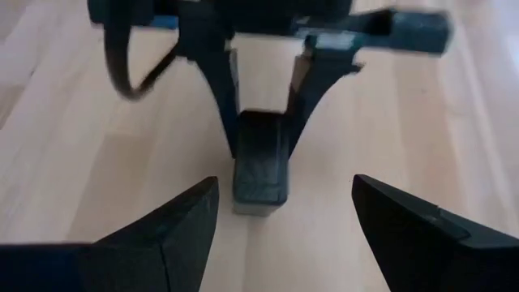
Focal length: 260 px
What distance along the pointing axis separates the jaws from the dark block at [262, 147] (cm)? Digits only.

5

